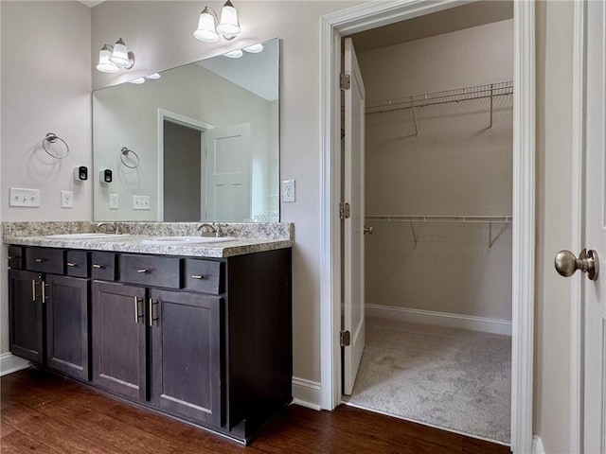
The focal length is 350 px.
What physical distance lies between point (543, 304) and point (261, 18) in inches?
77.8

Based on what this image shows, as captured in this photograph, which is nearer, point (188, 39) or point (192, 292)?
point (192, 292)

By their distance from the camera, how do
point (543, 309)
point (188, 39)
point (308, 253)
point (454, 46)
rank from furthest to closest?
point (454, 46) → point (188, 39) → point (308, 253) → point (543, 309)

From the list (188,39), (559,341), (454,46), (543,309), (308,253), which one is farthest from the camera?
(454,46)

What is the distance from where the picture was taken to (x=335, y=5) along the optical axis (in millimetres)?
1744

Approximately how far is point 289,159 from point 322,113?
11.8 inches

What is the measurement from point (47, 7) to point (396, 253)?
3.38 m

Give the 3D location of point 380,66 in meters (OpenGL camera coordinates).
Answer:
(0.75, 1.56, -3.37)

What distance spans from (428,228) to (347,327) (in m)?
1.68

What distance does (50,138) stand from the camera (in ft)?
8.02

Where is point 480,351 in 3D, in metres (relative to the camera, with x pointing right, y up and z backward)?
(1.31, -0.92, -2.56)

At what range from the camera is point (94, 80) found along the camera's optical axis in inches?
107

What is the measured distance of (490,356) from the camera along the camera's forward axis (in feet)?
8.11

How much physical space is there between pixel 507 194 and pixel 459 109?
841 millimetres

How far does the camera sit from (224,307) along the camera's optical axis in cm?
141

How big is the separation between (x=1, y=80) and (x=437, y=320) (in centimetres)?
375

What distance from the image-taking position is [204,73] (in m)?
2.23

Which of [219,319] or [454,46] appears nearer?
[219,319]

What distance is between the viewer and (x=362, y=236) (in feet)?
7.82

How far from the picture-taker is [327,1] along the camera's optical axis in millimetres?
1764

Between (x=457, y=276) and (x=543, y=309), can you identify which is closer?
(x=543, y=309)

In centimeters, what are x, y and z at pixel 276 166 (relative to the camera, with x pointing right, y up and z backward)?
(-15, 34, -193)

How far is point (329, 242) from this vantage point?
1762mm
